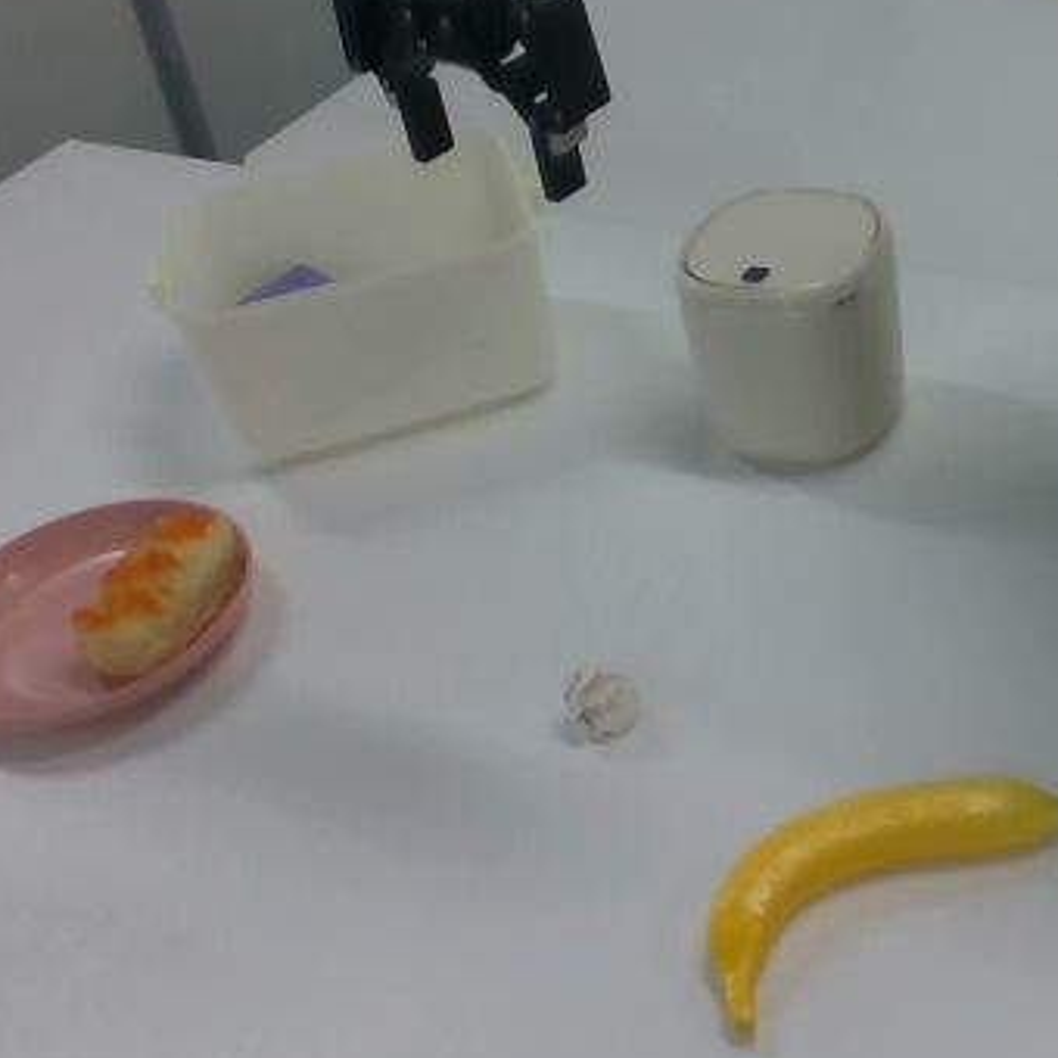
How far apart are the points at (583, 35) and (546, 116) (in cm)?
4.1
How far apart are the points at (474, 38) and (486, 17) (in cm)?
1.3
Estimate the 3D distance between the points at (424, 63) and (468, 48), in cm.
7.8
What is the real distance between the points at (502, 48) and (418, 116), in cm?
8.6
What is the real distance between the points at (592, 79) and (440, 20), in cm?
7.2
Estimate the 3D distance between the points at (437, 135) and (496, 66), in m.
0.101
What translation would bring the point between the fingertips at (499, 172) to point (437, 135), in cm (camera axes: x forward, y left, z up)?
2.1, 3.4, 2.0
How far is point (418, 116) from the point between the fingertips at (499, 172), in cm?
5.0
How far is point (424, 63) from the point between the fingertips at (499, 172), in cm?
6.4
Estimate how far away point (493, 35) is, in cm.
83.0
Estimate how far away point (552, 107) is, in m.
0.826
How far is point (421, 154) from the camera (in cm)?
91.6
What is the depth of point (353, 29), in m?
0.890
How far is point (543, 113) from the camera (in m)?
0.835
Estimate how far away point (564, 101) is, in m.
0.819
